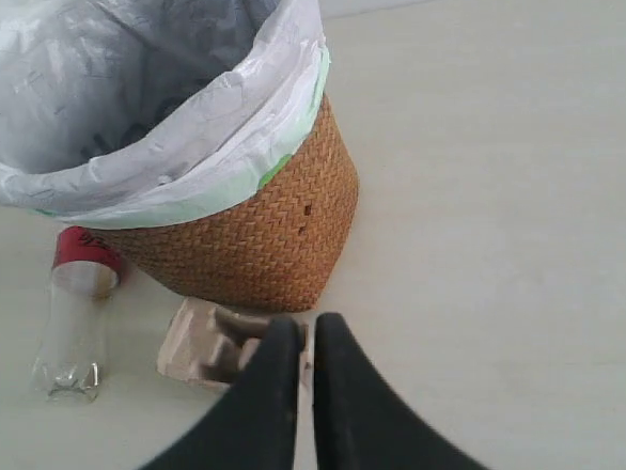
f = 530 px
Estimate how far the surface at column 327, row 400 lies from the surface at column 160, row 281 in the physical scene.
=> It's about 38.2 centimeters.
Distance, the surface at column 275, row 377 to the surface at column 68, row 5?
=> Estimated: 43.0 centimeters.
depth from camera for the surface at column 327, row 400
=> Maybe 8.7 centimeters.
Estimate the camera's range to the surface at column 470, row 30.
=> Approximately 60.4 centimeters.
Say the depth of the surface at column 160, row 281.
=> The depth is 44.6 centimeters.
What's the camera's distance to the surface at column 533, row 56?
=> 55.1 centimeters.
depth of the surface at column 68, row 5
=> Around 41.5 centimeters.
